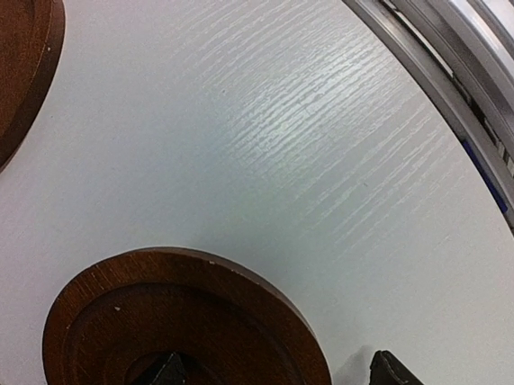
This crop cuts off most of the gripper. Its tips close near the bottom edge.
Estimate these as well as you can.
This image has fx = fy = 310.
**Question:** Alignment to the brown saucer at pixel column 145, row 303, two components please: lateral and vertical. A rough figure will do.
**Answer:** Move the gripper 4 cm to the left and 2 cm up.

